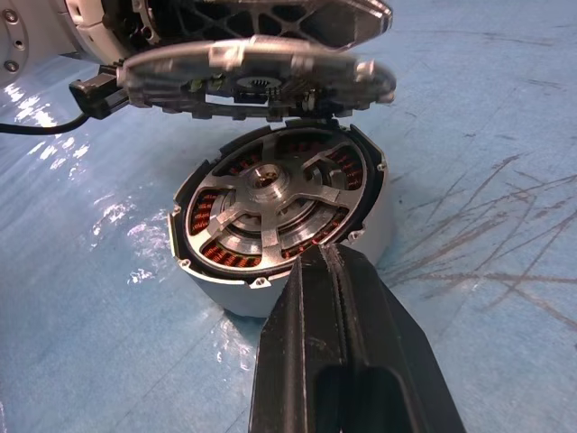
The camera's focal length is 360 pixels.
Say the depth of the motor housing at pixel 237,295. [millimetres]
Its depth is about 121 millimetres.
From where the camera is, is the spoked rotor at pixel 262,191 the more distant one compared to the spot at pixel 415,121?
no
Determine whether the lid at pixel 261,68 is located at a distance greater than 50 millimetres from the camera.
yes
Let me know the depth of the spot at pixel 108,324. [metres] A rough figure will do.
Roughly 0.17 metres.
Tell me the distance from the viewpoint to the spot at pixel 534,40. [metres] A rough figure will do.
Its depth is about 0.21 metres.
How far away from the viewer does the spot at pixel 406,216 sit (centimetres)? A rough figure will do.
I'd estimate 15 centimetres.
